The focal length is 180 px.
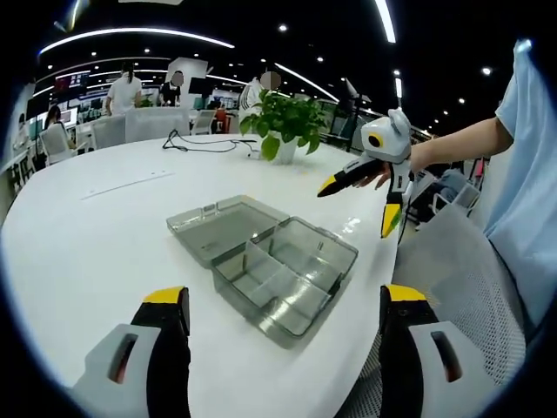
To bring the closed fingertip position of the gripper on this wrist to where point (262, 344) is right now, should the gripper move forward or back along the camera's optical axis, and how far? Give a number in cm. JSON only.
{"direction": "forward", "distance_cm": 2.9}

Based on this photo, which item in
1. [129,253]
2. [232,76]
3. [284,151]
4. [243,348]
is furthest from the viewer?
[232,76]

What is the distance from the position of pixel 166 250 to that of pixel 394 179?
1.145 ft

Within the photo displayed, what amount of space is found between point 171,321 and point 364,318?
0.717ft

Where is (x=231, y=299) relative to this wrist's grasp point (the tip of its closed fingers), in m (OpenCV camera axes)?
(-0.063, 0.044, 0.068)

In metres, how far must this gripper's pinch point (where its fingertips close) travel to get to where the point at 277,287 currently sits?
0.107

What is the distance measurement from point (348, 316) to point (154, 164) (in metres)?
0.645

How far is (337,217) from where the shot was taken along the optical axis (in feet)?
1.385

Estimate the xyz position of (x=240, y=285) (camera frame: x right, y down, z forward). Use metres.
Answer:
(-0.051, 0.093, 0.204)

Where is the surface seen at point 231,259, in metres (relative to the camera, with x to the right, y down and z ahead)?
(-0.060, 0.058, 0.200)

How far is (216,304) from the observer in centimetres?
17.3

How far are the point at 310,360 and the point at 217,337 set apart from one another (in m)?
0.095

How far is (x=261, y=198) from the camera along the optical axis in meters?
0.419

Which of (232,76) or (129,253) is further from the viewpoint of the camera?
(232,76)

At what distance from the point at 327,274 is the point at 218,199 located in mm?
265

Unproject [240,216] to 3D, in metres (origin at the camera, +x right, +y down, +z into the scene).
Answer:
(-0.070, 0.013, 0.295)

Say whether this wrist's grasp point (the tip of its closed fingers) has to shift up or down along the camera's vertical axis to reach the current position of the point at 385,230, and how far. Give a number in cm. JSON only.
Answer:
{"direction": "up", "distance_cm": 3.0}

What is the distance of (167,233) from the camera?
0.808 ft

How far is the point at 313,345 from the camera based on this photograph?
151 mm

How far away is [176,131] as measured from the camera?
26.36 inches

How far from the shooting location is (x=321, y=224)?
0.378 meters

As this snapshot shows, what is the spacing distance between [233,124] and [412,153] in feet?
13.188

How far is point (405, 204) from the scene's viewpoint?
0.218 meters

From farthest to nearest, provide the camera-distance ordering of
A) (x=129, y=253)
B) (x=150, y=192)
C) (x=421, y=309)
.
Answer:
(x=150, y=192) > (x=129, y=253) > (x=421, y=309)

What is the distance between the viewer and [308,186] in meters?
0.559

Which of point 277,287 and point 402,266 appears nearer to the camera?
point 277,287
